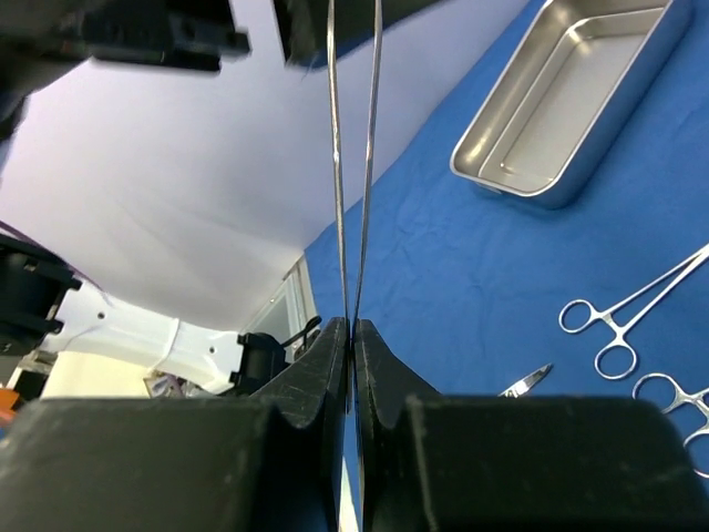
[request] What's the straight distance from the spot at 110,51 over to the spot at 150,350? In cm, please. Round it.
[reply] Approximately 39 centimeters.
[request] Of the spot at 196,51 and the spot at 359,68, which is a longer way from the camera?
[reply] The spot at 359,68.
[request] How much extra depth does the spot at 150,350 have over the spot at 110,51? In cm, please. Round it.
[reply] Approximately 33 centimeters.
[request] camera distance: the spot at 424,145 less than the spot at 340,369?
[reply] No.
[request] Report the point-to-point distance between the spot at 665,351 and the spot at 340,369. In cm, please. Round it.
[reply] Approximately 31 centimeters.
